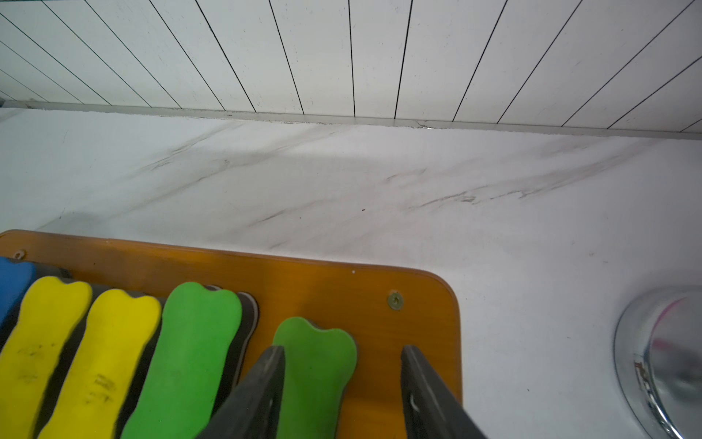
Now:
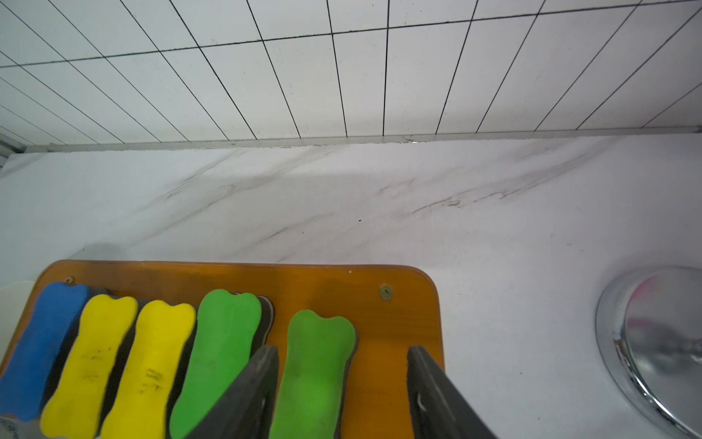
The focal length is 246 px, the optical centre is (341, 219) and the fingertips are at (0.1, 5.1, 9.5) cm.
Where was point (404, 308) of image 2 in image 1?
[417, 321]
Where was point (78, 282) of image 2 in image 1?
[28, 258]
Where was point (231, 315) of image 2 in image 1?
[205, 315]
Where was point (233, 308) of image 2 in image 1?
[207, 307]
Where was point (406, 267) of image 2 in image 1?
[422, 272]
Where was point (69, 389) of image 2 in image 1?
[3, 390]
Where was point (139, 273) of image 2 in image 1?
[102, 252]
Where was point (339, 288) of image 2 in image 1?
[339, 290]
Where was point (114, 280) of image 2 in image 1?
[73, 258]
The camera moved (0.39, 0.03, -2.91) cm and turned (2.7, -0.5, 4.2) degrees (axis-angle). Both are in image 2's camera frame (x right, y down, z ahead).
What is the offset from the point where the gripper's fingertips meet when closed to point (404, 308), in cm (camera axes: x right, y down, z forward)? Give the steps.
Same point in image 1: (417, 321)
Lens distortion: small
Without the rotation = (417, 321) rotated by (-2.7, 0.5, -4.2) degrees = (429, 329)
Parallax in x = 429 - 404 = 25 px
Pixels from centre = 429 - 341 = 88 px
Depth = (focal length * move right - pixels from centre * move ahead) / parallax = (246 * 0.39 - 88 * (-2.91)) / 25 = (95.94 - (-256.08)) / 25 = 352.02 / 25 = 14.1 cm
Right of the camera ≈ 3.6 cm
Down from the camera ≈ 4.7 cm
From the fingertips = (right, down, depth) - fingertips = (3.6, 4.7, 14.1) - (0.1, 5.1, 9.5) = (3.5, -0.4, 4.6) cm
Would closing now pinch that exact spot? no
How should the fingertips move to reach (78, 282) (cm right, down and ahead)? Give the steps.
Same point in image 1: (28, 258)
Lens distortion: small
Without the rotation = (28, 258) rotated by (-2.7, 0.5, -4.2) degrees = (34, 292)
Parallax in x = 34 - 78 = -44 px
Pixels from centre = 34 - 341 = -307 px
Depth = (focal length * move right - pixels from centre * move ahead) / parallax = (246 * 0.39 - (-307) * (-2.91)) / (-44) = (95.94 - 893.37) / (-44) = -797.43 / (-44) = 18.1 cm
Right of the camera ≈ -19.5 cm
Down from the camera ≈ 4.3 cm
From the fingertips = (right, down, depth) - fingertips = (-19.5, 4.3, 18.1) - (0.1, 5.1, 9.5) = (-19.6, -0.8, 8.6) cm
Would closing now pinch that exact spot? no
